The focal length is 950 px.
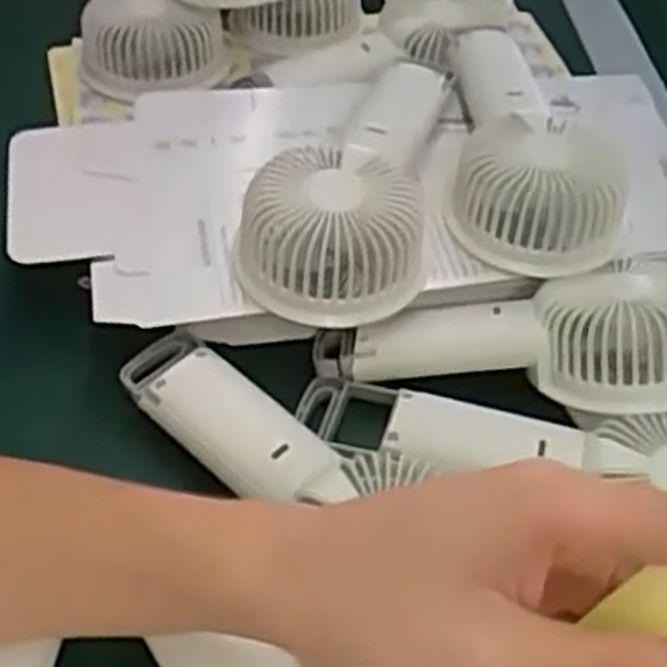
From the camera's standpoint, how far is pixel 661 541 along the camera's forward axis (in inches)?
9.53

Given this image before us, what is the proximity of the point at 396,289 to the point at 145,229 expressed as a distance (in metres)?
0.124

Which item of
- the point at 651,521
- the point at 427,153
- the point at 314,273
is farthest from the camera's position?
the point at 427,153

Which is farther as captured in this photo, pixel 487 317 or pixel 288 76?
pixel 288 76

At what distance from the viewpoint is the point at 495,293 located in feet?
1.463

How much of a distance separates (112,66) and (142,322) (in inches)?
8.72

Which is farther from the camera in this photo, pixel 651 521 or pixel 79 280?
pixel 79 280

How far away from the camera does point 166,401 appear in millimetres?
414

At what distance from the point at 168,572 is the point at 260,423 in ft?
0.408

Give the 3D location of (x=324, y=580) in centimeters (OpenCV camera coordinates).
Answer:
(-0.2, 6.7, 26.7)

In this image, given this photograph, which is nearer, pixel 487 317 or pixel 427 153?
pixel 487 317

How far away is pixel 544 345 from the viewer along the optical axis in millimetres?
422

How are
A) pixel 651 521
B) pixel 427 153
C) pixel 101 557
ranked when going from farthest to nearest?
pixel 427 153 → pixel 101 557 → pixel 651 521

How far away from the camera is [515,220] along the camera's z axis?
432 millimetres

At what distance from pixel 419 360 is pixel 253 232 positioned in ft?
0.308

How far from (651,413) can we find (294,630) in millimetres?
202

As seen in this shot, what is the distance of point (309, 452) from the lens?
15.73 inches

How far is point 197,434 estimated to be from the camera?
408 mm

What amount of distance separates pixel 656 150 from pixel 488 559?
32.9 centimetres

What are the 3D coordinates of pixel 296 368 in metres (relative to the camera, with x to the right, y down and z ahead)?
(-0.018, 0.017, 0.484)

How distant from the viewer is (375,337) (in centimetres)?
42.9

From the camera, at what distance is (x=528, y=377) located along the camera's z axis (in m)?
0.432

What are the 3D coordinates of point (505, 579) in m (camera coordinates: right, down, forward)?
(0.044, 0.063, 0.250)
